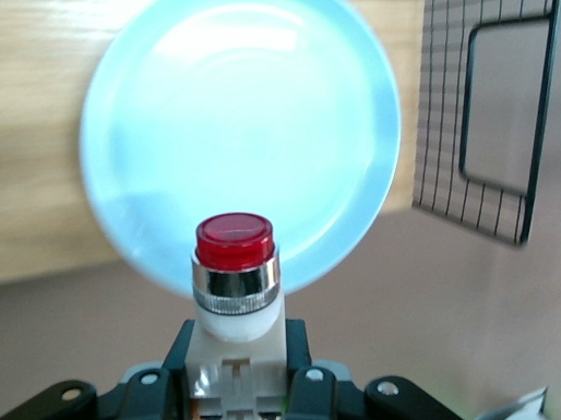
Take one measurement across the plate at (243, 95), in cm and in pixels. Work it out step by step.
Real size: about 19.7 cm
Edges: (80, 137), (400, 123)
Size in the image = sqrt((400 - 80)^2 + (137 - 123)^2) = 320 px
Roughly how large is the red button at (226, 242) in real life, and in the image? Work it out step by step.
Real size: about 2.1 cm
Edges: (198, 242), (273, 242)
Size in the image = 273 - 198 = 75 px
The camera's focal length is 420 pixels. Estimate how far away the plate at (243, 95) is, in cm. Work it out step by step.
Depth = focal length * real size / size in the image = 420 * 19.7 / 320 = 25.9 cm
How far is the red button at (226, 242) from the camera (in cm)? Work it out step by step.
Depth = focal length * real size / size in the image = 420 * 2.1 / 75 = 11.8 cm
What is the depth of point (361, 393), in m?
0.114
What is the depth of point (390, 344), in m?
0.578
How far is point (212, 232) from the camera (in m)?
0.122
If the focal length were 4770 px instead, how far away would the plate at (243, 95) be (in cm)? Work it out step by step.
Depth = focal length * real size / size in the image = 4770 * 19.7 / 320 = 293.7 cm
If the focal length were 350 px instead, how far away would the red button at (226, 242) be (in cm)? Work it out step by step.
Depth = focal length * real size / size in the image = 350 * 2.1 / 75 = 9.8 cm
